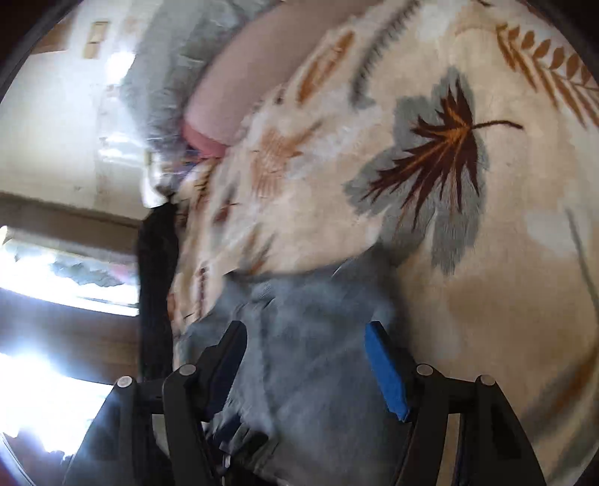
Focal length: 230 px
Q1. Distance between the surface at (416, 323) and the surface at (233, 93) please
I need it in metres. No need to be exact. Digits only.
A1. 0.58

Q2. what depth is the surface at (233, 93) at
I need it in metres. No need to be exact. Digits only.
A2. 0.42

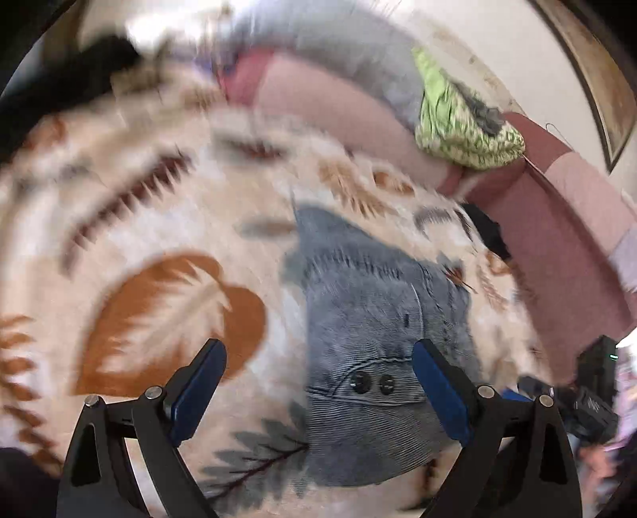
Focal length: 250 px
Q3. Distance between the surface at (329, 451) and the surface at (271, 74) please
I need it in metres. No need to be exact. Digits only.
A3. 0.69

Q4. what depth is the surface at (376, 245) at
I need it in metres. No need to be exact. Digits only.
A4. 0.22

